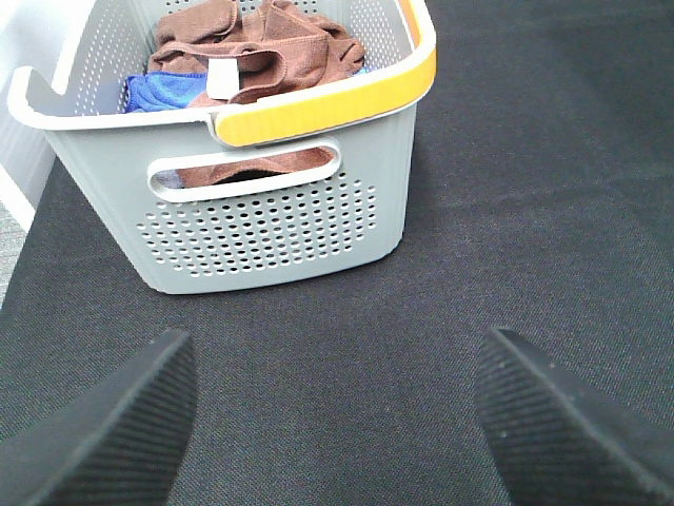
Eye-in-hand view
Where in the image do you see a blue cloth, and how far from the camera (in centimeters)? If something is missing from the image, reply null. (x=160, y=91), 49.6 centimetres
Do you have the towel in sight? yes
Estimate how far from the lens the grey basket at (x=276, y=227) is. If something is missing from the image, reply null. 37.9 centimetres
